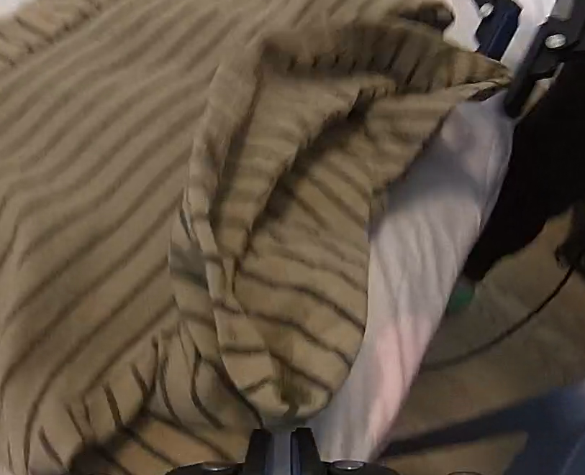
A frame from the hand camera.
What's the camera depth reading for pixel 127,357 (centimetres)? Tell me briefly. About 14.3 centimetres.
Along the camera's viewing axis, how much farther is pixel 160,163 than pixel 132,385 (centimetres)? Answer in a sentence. I'd say 3.7 centimetres.
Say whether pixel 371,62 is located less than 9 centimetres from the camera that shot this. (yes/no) no
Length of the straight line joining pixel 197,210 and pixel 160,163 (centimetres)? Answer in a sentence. I'd say 3.5 centimetres.
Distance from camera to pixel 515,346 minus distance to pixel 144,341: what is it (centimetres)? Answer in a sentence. It's 79.2 centimetres farther away.
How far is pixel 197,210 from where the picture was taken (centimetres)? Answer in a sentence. The camera is 15.2 centimetres from pixel 197,210.
